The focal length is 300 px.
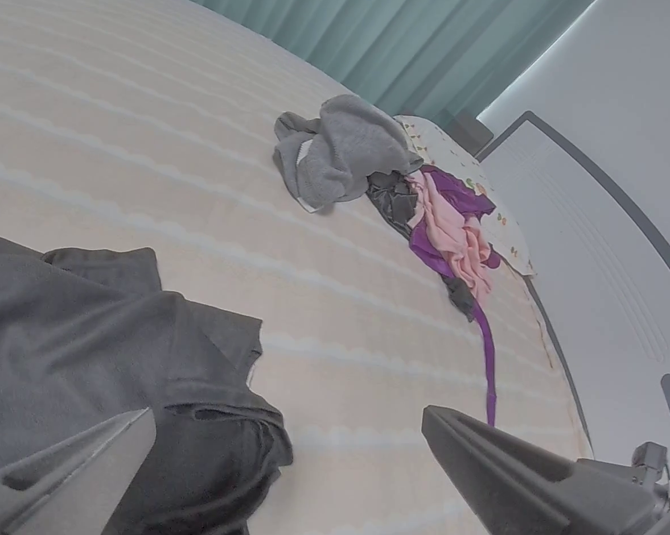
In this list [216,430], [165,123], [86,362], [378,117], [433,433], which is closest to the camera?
[433,433]

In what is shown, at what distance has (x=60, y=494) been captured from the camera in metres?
0.035

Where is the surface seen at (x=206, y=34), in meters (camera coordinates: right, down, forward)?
(-0.303, -0.596, 0.582)

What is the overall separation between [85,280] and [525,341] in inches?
31.20

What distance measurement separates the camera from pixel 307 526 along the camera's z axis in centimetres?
15.9

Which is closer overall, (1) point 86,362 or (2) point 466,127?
(1) point 86,362

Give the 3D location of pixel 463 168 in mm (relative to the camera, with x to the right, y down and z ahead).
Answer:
(390, -293, 842)

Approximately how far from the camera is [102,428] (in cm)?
6.3

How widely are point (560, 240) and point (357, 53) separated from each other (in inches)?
47.43

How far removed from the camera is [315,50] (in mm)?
1246

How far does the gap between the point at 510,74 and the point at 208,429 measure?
1933mm

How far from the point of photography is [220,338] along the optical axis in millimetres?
187

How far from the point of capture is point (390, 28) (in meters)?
1.175

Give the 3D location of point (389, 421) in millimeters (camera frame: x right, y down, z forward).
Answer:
(54, 143, 257)

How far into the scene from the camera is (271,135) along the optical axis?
42.7cm

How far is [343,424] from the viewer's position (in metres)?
0.226

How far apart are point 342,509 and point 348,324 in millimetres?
167

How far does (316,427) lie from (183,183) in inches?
9.94

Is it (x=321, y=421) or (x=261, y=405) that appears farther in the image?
(x=321, y=421)

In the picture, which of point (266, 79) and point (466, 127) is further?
point (466, 127)

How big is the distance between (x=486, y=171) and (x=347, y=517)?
1.401 meters

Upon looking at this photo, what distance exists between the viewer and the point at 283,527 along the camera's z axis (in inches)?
5.88

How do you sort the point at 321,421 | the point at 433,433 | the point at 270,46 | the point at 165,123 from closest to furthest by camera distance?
the point at 433,433 < the point at 321,421 < the point at 165,123 < the point at 270,46
